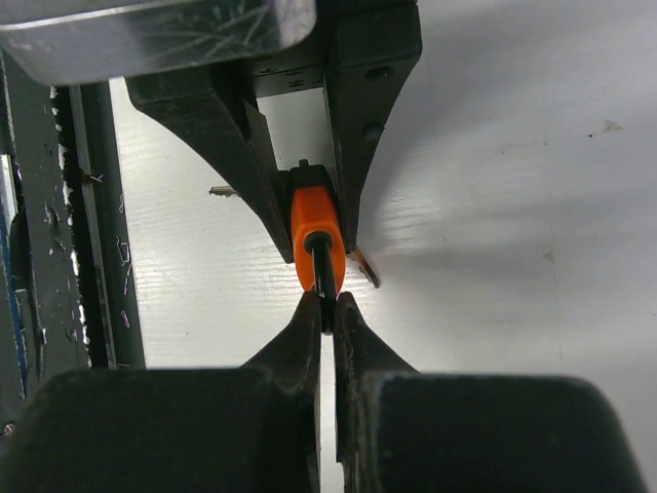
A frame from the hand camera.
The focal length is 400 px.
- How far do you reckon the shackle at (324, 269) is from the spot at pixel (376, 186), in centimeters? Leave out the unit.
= 7.5
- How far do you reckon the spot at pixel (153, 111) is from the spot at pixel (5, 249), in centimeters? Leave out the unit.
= 25.7
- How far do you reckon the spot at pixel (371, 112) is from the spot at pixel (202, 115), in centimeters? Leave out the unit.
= 5.1
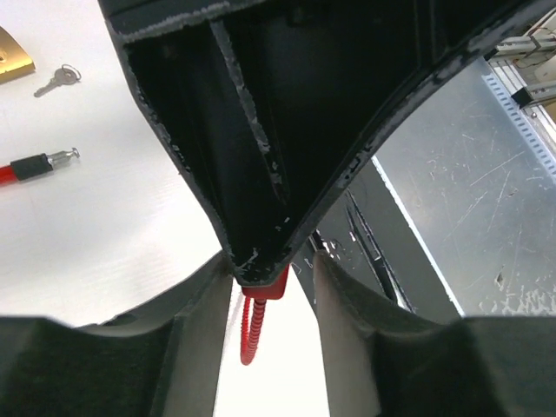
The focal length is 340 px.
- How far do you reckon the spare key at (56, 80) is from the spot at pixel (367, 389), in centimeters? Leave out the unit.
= 38.3
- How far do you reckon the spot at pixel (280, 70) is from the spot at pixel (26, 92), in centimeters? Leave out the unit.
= 34.1
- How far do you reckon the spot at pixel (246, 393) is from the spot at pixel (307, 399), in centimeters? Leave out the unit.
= 5.6
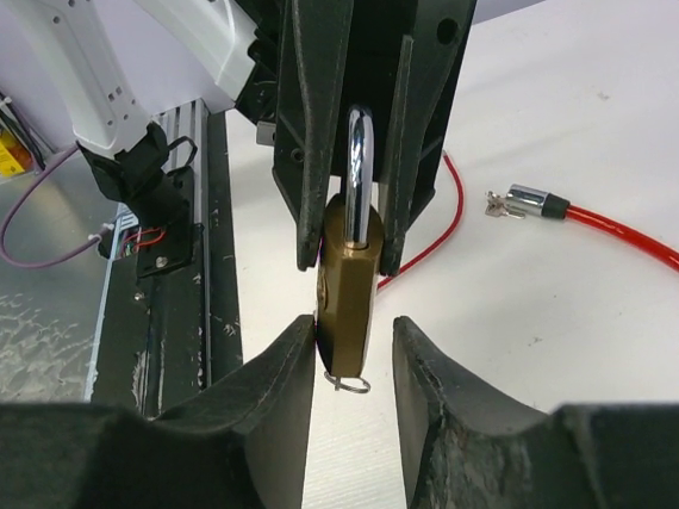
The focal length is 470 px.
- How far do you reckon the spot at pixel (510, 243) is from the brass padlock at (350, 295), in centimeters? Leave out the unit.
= 38.0
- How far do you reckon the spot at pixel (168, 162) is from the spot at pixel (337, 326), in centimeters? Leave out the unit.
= 66.6
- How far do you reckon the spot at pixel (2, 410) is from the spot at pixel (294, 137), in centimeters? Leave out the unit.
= 15.6
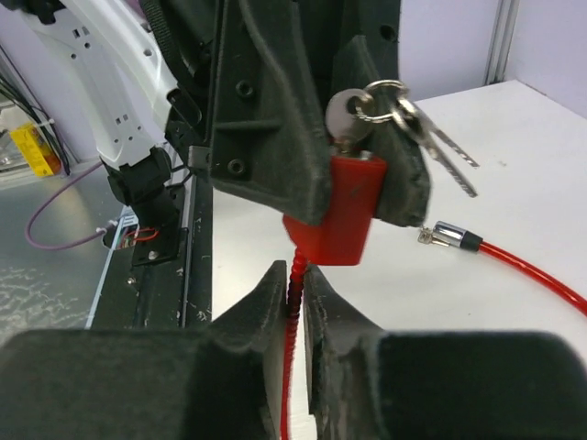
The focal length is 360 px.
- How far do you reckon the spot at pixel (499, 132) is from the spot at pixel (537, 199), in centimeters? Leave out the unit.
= 19.5
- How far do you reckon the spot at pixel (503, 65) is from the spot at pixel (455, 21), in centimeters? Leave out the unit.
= 16.6
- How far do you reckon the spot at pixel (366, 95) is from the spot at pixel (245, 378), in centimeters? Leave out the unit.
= 7.7
